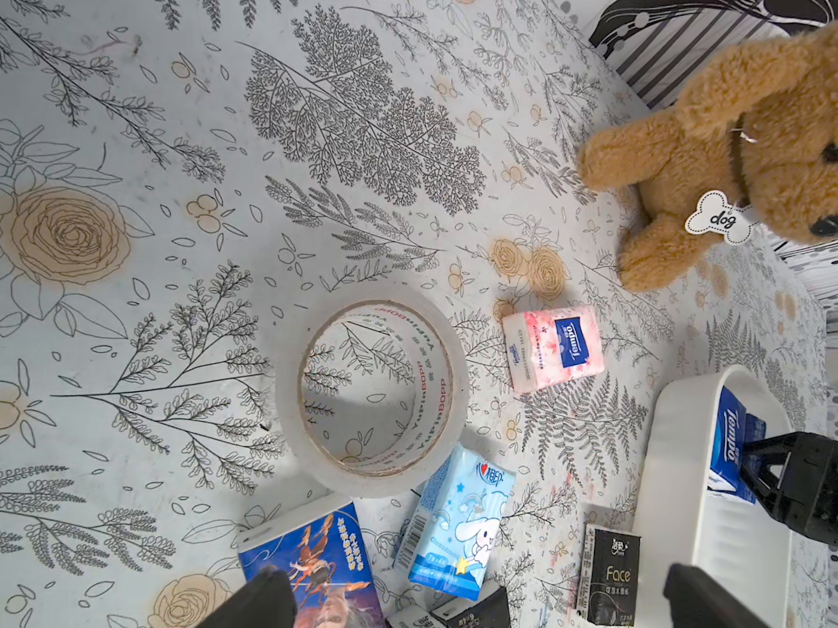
How much more must the gripper move forward for its fingers to be level with the white storage box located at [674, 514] (millimetres)? Number only.
169

The gripper tips — how far from the translucent tape roll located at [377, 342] (millimetres)? Number only.
170

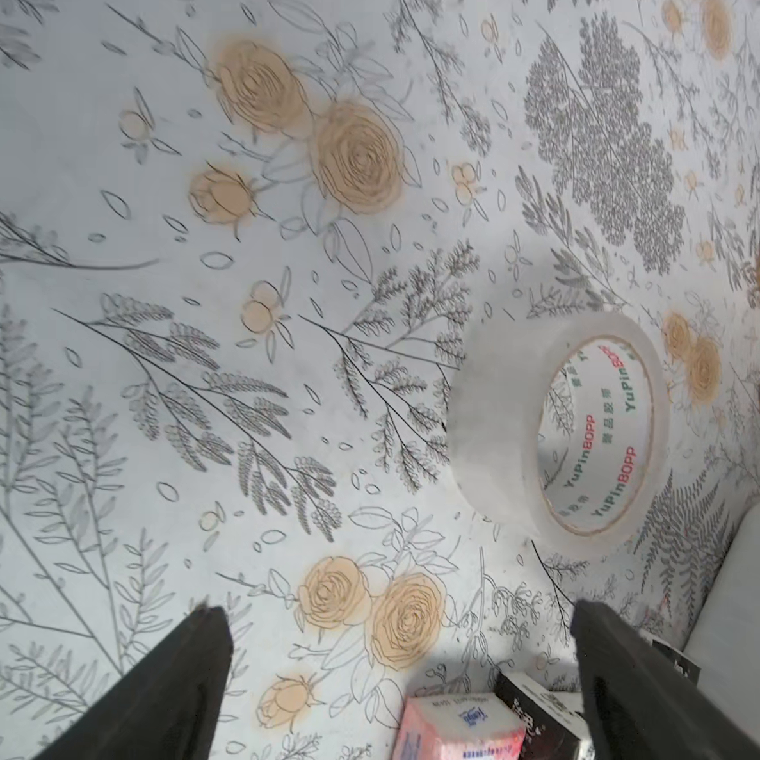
How much more must the gripper move forward for its fingers to be level with the tape roll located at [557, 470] (millimetres)? Number only.
125

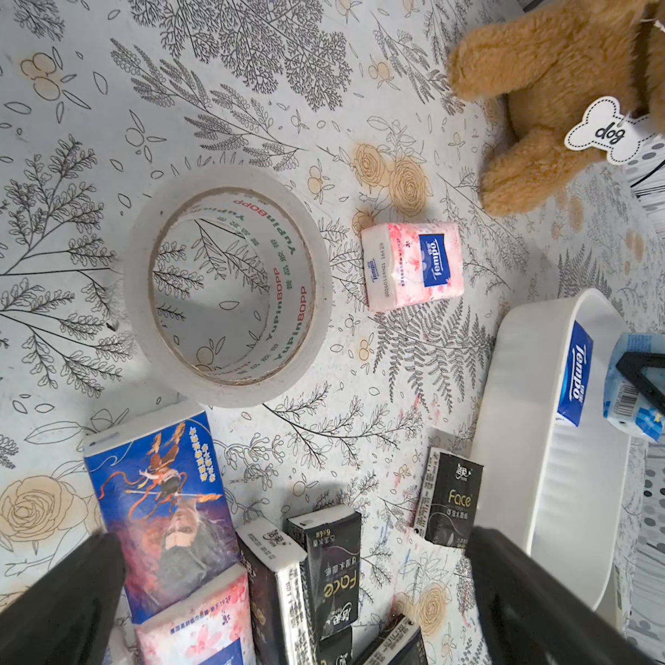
How much more must the gripper move forward for its fingers to be level with the tape roll (millimetres)? Number only.
139

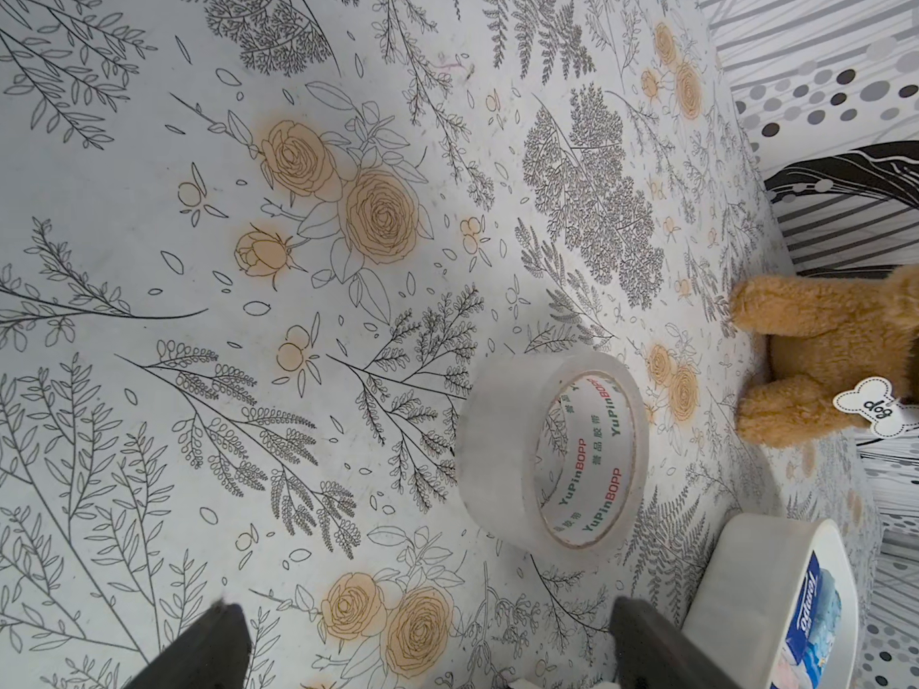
How much more must the gripper move forward for its fingers to be level with the tape roll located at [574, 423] (millimetres)? Number only.
162

